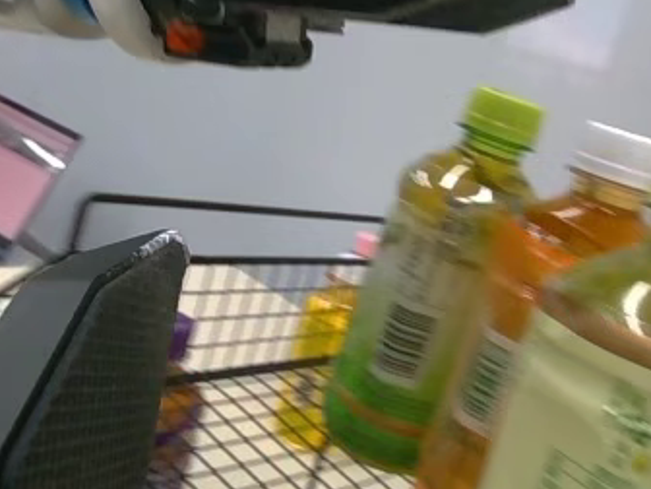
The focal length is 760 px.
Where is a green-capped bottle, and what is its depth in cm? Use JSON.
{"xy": [419, 301], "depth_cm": 28.0}
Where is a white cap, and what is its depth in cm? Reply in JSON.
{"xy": [619, 156], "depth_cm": 22.8}
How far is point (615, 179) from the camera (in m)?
0.227
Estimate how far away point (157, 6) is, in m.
0.196
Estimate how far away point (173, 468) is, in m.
0.372
